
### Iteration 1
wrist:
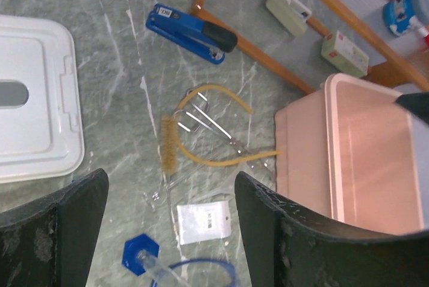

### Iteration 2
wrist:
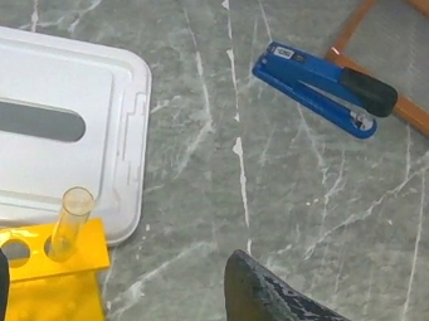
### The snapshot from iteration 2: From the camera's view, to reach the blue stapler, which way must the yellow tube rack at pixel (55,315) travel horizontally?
right

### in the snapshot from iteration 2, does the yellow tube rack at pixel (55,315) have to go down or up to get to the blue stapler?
up

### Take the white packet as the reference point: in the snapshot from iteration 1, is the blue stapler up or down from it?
up

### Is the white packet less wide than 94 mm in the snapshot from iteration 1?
Yes.

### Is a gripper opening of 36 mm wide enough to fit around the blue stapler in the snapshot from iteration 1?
No.

